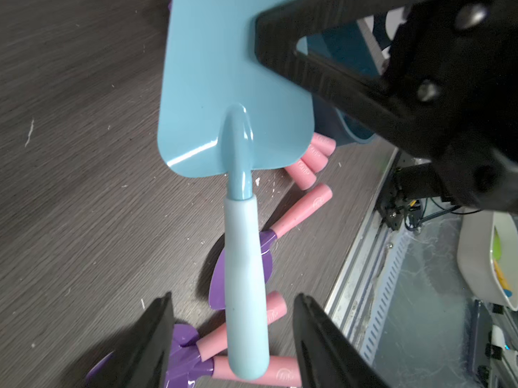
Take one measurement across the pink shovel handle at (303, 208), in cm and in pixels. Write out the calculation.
Physical size ≈ 9.6 cm
Edges: (274, 231), (329, 188)
Apparent size = √((329 − 274)² + (231 − 188)²) = 70 px
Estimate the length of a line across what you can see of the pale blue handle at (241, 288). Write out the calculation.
Physical size ≈ 1.8 cm
Edges: (224, 289), (264, 287)
Apparent size = √((264 − 224)² + (289 − 287)²) = 40 px
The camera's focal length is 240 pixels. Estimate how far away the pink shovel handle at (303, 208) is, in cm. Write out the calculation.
Distance from the camera = focal length × physical size / apparent size = 240 × 9.6 / 70 = 32.9 cm
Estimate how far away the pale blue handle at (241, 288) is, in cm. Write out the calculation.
Distance from the camera = focal length × physical size / apparent size = 240 × 1.8 / 40 = 10.8 cm
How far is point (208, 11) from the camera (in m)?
0.085
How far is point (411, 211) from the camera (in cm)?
48.4
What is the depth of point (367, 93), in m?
0.092
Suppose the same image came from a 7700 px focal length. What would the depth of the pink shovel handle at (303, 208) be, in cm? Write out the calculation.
Distance from the camera = focal length × physical size / apparent size = 7700 × 9.6 / 70 = 1056.0 cm
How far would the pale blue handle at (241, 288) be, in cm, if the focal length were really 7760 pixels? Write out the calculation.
Distance from the camera = focal length × physical size / apparent size = 7760 × 1.8 / 40 = 349.2 cm
